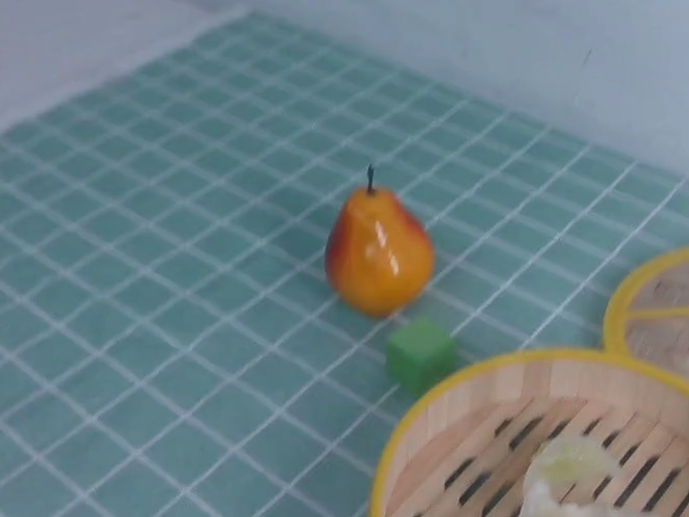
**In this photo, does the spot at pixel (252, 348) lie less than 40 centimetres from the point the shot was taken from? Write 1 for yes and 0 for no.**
0

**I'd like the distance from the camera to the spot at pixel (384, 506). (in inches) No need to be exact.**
19 inches

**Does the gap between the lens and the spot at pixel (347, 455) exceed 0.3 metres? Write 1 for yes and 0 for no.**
1

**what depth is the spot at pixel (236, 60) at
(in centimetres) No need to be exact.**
99 centimetres

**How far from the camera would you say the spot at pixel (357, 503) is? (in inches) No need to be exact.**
22 inches

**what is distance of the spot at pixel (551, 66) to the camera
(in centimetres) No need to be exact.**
82 centimetres

